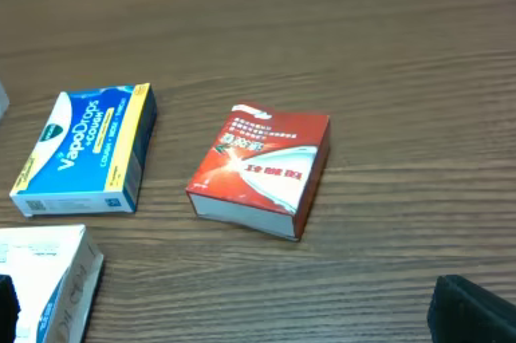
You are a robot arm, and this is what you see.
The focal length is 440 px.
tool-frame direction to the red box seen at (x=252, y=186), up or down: down
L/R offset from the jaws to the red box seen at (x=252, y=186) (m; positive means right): 0.020
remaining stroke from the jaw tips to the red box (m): 0.157
